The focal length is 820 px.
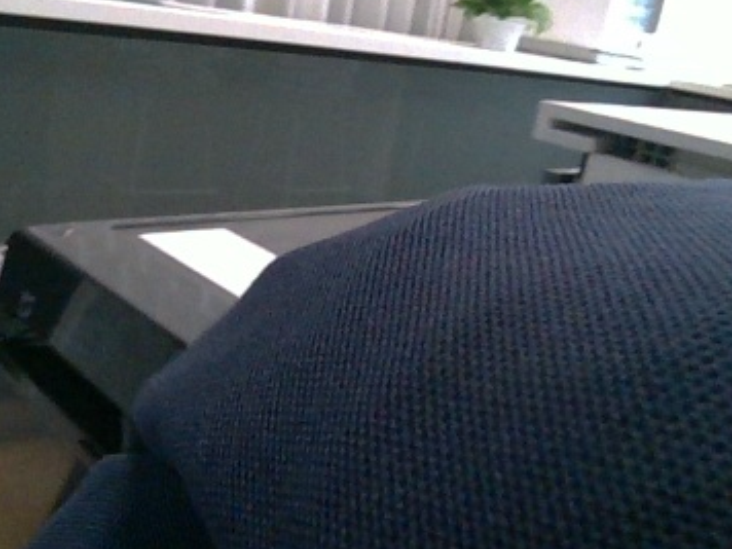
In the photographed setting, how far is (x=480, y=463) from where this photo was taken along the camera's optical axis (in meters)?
0.062

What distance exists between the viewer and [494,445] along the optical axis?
0.063 m

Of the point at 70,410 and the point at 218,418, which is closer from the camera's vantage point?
the point at 218,418

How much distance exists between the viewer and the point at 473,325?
6.9 cm

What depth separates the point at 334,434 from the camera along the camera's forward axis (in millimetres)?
67

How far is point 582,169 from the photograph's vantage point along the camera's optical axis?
920mm

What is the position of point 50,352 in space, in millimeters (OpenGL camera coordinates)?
(-200, -50, -509)

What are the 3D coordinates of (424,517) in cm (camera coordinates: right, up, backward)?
(0.4, -1.8, -6.2)

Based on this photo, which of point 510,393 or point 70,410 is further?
point 70,410

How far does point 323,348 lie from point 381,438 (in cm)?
1.3

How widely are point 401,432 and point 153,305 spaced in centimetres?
41.4

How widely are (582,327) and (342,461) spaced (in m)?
0.022

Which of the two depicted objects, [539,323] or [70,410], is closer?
[539,323]

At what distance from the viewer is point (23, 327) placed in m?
0.530

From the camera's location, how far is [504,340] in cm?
6.8

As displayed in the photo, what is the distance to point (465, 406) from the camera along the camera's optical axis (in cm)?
6.5

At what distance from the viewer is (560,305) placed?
0.070 meters

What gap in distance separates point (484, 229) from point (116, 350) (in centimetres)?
41.0

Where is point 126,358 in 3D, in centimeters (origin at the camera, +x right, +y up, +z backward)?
(-13.3, -4.7, -45.0)
